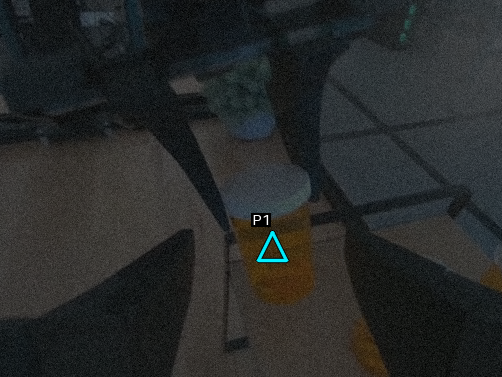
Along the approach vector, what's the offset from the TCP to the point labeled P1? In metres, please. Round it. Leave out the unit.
0.05
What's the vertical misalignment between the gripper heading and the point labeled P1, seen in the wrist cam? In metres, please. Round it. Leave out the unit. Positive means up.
-0.03
